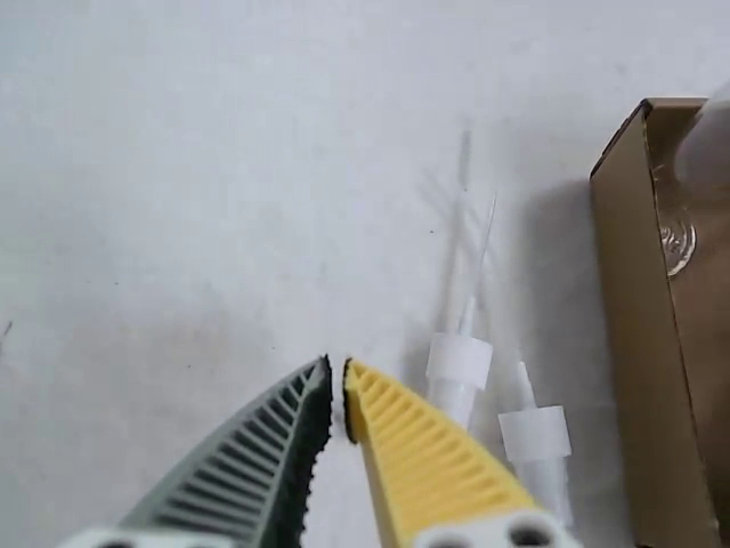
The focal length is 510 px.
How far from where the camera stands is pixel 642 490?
170 mm

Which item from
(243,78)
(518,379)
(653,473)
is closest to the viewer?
(653,473)

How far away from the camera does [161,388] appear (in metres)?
0.193

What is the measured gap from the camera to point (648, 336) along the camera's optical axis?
0.170 meters

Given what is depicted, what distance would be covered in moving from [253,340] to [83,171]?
0.108 meters

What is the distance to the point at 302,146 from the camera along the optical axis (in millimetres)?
228

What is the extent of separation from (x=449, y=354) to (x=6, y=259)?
18.2cm

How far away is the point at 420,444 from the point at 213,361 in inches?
4.68

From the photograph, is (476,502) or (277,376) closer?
(476,502)

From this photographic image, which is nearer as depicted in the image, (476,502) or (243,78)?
(476,502)

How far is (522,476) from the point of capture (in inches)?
7.02

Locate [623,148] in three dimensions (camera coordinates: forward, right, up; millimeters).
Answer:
(192, 96, 47)

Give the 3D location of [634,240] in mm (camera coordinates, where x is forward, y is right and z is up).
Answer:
(181, 95, 12)

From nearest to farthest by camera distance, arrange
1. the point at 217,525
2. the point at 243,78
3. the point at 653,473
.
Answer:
the point at 217,525, the point at 653,473, the point at 243,78

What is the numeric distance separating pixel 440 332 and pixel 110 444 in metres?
0.129

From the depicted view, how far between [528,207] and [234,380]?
0.139 metres

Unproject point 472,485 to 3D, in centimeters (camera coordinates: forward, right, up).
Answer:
(8.9, 1.8, -3.6)

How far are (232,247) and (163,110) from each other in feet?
0.249

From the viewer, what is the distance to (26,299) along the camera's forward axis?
0.671ft

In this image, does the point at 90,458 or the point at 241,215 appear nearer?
the point at 90,458

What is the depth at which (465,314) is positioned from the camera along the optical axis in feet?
0.662

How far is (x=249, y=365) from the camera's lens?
0.644 ft

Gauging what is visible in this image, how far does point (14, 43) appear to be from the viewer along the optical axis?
0.247 meters
